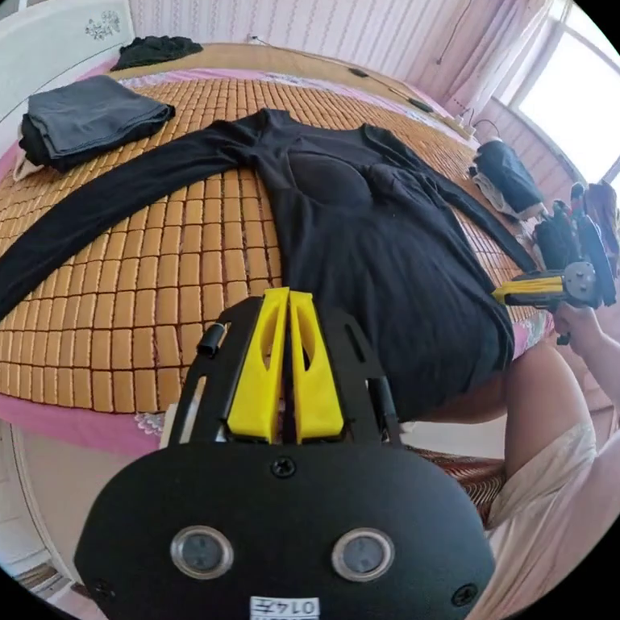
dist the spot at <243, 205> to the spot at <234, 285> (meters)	0.132
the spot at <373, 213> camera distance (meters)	0.357
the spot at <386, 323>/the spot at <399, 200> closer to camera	spot at <386, 323>
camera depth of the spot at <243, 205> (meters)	0.298
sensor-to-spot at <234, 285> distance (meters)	0.254
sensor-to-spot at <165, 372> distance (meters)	0.203
